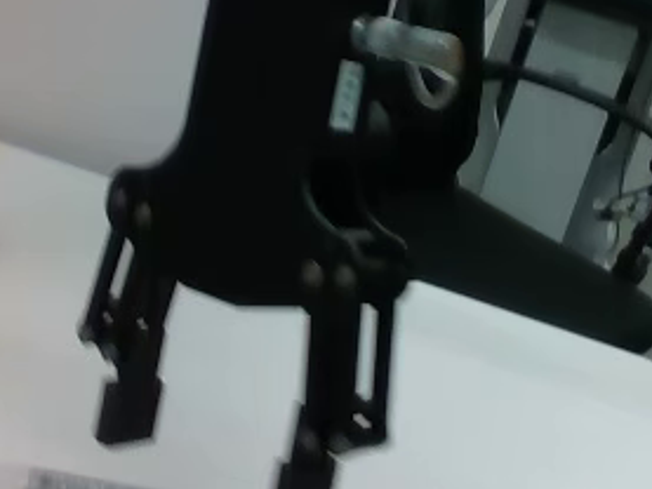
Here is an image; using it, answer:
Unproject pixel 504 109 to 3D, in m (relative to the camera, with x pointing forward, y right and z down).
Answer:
(2.654, 0.332, -0.252)

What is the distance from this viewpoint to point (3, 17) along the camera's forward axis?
0.90m

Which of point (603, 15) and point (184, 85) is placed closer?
point (184, 85)

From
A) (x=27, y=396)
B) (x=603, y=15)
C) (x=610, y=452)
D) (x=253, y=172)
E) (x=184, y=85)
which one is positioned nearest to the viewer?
(x=253, y=172)

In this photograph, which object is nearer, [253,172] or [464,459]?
[253,172]

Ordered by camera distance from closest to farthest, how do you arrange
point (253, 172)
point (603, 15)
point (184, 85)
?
point (253, 172)
point (184, 85)
point (603, 15)

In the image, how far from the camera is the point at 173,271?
39.5 cm

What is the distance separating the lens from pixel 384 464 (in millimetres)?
617

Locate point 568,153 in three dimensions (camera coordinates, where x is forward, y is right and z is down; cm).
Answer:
(265.6, 44.9, -16.8)

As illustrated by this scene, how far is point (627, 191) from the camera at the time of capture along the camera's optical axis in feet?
8.73

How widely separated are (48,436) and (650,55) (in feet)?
7.12

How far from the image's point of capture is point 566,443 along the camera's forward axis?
0.70 m

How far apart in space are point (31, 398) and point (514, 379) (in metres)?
0.28

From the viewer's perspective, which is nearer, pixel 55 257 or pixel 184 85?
pixel 55 257

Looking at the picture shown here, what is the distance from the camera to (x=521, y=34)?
2.64 meters

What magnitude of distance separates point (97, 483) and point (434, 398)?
0.24 m

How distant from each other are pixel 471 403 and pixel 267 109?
0.36 meters

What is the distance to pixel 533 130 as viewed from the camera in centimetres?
265.2

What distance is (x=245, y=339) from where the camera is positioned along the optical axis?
27.44 inches

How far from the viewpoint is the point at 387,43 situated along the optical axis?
36.9 centimetres

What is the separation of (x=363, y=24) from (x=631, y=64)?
2316mm

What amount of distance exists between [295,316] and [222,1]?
0.39 meters

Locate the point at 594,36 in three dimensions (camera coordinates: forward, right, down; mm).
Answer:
(2619, 493, -383)
